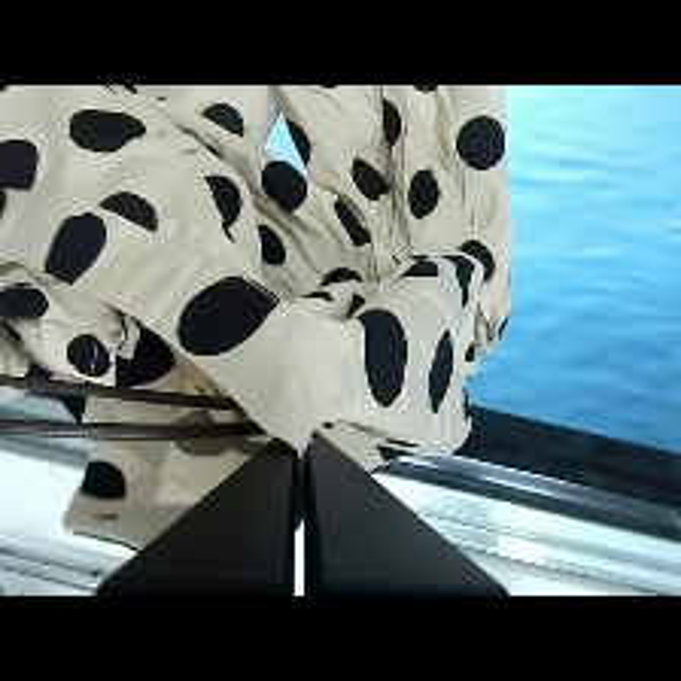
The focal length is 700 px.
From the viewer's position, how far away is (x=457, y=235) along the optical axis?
39.2 centimetres

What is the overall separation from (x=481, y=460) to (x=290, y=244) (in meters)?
0.196

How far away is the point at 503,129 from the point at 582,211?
0.066 m

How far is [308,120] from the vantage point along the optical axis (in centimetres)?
35.9

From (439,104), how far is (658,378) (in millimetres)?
210

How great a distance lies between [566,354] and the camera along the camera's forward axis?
16.72 inches

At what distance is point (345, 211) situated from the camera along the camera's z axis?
379 millimetres

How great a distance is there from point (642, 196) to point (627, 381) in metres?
0.110

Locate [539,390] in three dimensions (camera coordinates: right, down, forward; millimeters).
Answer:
(152, 8, 435)

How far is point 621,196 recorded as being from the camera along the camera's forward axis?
15.38 inches

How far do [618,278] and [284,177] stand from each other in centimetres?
20.3

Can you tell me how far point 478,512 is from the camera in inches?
18.48

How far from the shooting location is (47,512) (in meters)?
0.505

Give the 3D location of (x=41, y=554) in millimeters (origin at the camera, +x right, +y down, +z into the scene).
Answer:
(-187, 130, 513)

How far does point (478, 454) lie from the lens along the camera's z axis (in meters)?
0.457

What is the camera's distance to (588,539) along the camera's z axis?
0.467 m

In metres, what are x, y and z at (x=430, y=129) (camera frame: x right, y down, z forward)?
(0.073, -0.136, 0.380)

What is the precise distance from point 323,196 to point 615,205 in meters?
0.166
